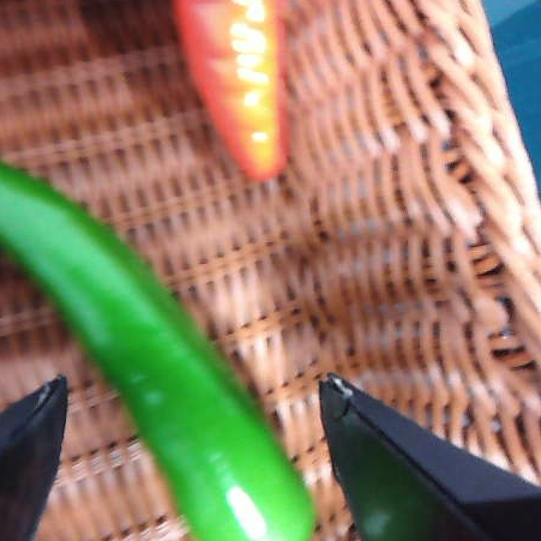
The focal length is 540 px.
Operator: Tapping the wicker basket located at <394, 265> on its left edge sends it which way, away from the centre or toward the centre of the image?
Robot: Away from the centre.
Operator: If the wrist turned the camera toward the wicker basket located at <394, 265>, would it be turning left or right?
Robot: Right.
